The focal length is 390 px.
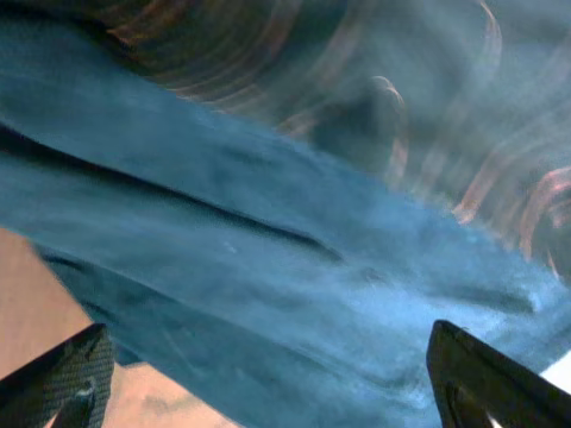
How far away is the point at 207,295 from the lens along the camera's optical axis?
179 mm

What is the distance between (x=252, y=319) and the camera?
7.25 inches

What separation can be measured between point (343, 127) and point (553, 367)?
20.1cm

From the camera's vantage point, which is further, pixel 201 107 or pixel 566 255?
pixel 566 255

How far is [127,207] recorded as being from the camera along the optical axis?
0.500 feet

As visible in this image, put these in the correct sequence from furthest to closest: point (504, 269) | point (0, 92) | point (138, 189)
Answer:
point (504, 269) → point (138, 189) → point (0, 92)

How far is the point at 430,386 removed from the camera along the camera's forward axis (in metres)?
0.210

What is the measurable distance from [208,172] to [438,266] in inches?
4.09

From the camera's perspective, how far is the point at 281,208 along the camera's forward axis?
6.01 inches

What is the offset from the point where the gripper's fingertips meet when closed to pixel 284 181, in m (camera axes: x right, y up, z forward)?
(0.004, 0.047, 0.051)

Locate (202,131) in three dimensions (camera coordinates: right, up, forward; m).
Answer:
(-0.029, 0.029, 0.135)

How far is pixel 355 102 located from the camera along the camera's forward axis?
12.9 cm

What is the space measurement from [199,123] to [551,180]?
13.1 centimetres

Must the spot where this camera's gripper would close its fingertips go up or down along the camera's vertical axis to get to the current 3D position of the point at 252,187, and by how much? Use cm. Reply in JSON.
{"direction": "up", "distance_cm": 4.5}

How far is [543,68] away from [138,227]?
15.6cm

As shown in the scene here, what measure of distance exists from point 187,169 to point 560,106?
0.131 m

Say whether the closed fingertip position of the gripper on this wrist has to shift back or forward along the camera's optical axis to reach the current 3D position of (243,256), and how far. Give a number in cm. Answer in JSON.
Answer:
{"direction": "forward", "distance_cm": 7.1}

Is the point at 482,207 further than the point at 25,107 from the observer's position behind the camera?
Yes

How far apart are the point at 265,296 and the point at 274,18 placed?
0.378 ft

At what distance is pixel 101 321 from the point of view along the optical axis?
0.192 m

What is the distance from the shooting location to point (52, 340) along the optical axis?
21.5cm

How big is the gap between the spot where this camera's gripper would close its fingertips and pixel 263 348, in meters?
0.108

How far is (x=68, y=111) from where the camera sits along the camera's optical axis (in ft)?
0.416

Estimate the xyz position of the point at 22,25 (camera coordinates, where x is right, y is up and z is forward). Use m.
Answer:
(-0.080, 0.057, 0.112)

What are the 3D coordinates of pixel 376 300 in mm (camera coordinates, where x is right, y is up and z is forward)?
(42, -40, 180)

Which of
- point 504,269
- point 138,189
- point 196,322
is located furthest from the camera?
point 196,322

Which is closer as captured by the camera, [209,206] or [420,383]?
[209,206]
